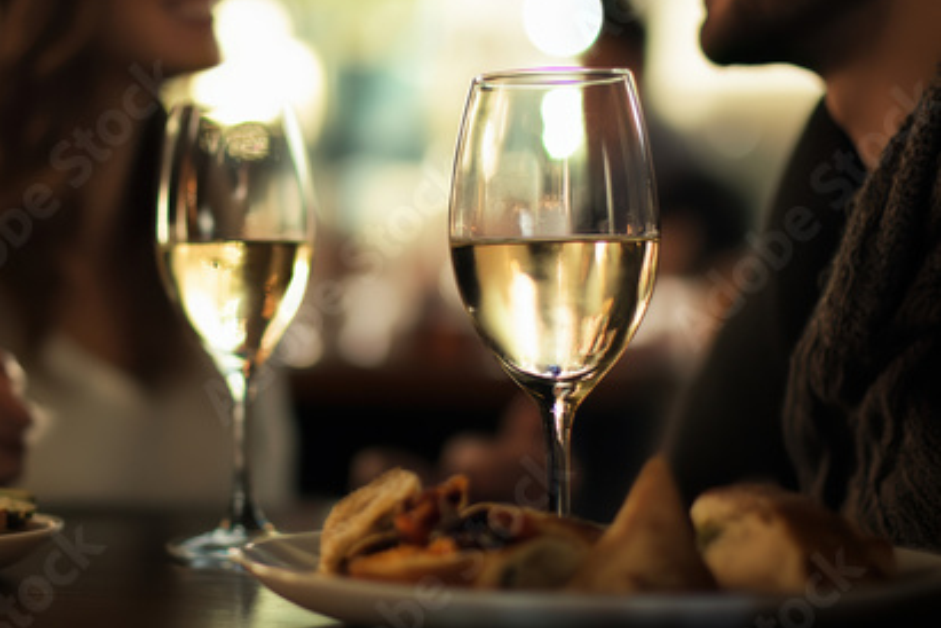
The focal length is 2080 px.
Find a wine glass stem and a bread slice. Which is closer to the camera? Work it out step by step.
Wine glass stem: at (241, 461), depth ≈ 96.9 cm
Bread slice: at (781, 539), depth ≈ 70.9 cm
Compare the depths: 70.9 < 96.9
Answer: bread slice
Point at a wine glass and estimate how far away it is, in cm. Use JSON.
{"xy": [232, 271], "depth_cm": 99.7}
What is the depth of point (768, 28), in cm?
112.7
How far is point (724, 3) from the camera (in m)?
1.143
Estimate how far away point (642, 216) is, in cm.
83.2
